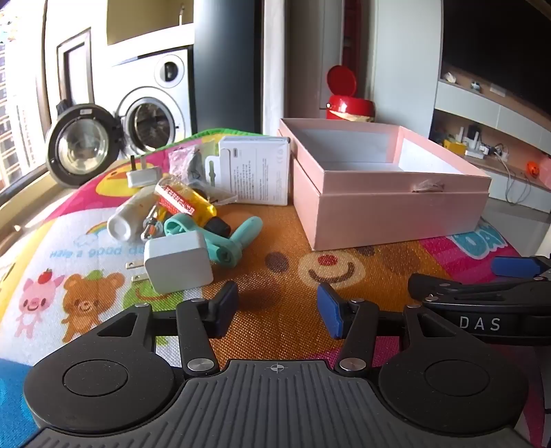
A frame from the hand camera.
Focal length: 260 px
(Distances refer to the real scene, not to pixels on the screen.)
How far off is pixel (249, 256) from pixel (393, 102)? Answer: About 162.8 centimetres.
I want to know how far pixel (440, 50) is from the camera. Answer: About 108.5 centimetres.
Is it pixel (249, 256) or pixel (406, 395) that's farther from the camera? Answer: Pixel (249, 256).
